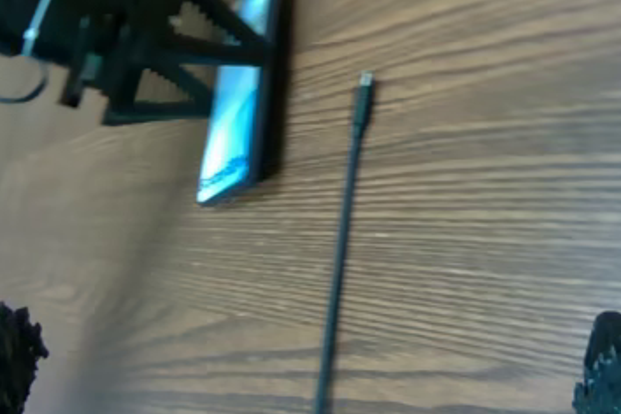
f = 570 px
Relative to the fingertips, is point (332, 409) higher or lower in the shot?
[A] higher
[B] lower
B
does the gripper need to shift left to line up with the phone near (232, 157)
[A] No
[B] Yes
B
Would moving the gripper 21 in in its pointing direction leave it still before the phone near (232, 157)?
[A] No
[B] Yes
A
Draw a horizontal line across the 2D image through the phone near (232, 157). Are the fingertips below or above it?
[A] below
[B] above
A
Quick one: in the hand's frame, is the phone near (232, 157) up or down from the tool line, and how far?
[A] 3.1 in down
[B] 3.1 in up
A
